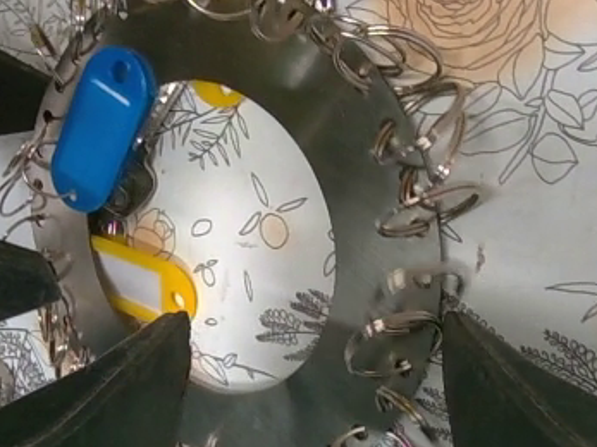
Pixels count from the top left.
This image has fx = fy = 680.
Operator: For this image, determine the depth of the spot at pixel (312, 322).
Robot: 6.9 inches.
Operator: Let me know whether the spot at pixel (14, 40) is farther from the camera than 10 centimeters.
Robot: Yep.
